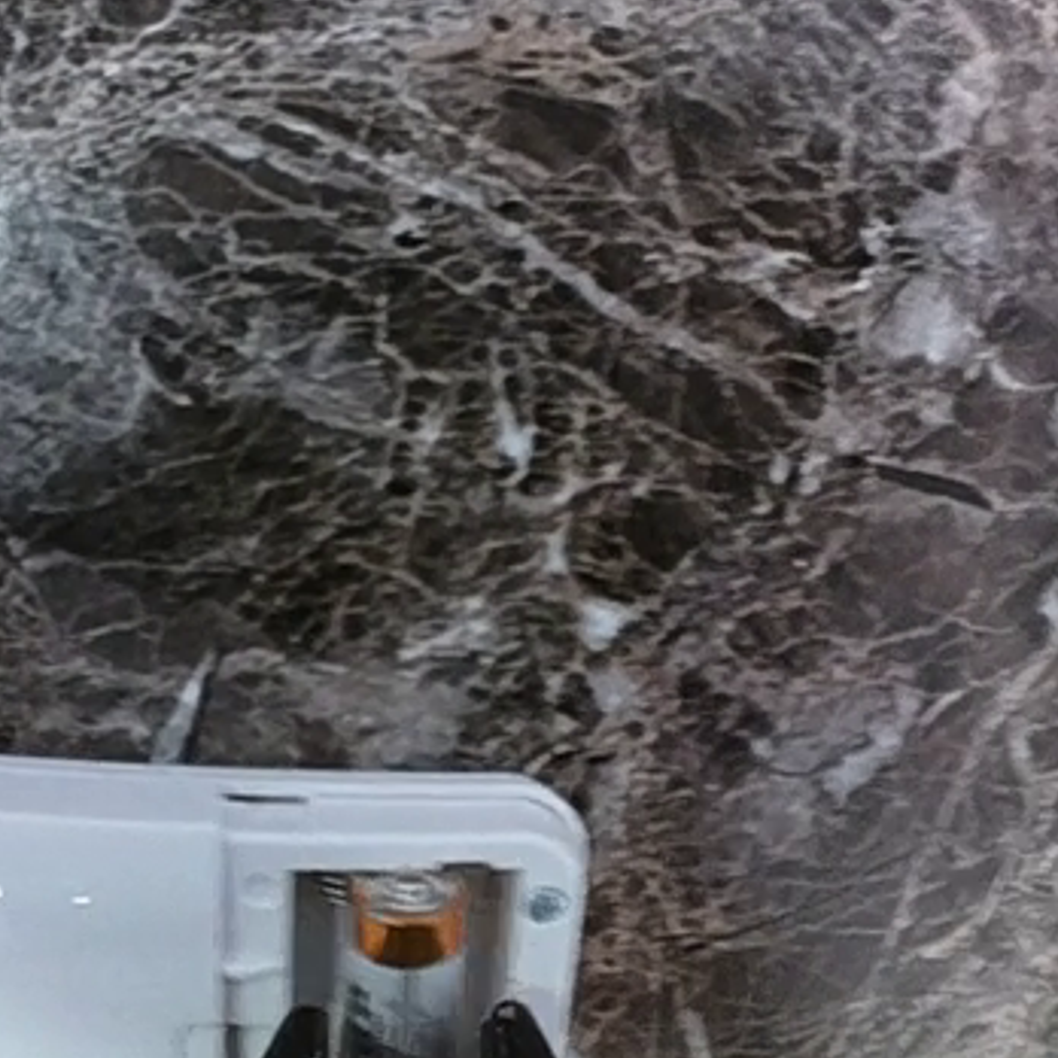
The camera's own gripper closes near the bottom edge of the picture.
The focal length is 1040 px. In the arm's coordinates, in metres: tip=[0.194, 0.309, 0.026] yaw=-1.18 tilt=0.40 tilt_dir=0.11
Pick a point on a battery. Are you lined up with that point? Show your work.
Battery: pixel (402, 965)
Where the gripper would land: (390, 974)
Offset right in the picture: about -0.001 m
Offset up in the picture: about 0.012 m
Picture right, in the arm's axes = (cos(yaw), sin(yaw)) = (cos(-1.18), sin(-1.18)) = (0.381, -0.925)
Picture up, in the arm's axes = (-sin(yaw), cos(yaw)) = (0.925, 0.381)
Move = offset right * picture right + offset up * picture up = -0.001 * (0.381, -0.925) + 0.012 * (0.925, 0.381) = (0.011, 0.005) m
Target = tip + move = (0.194, 0.309) + (0.011, 0.005) = (0.205, 0.314) m
Length of the move = sqrt(0.011^2 + 0.005^2) = 0.012 m
Lined up (within 0.02 m)? 0.012 < 0.02, so yes
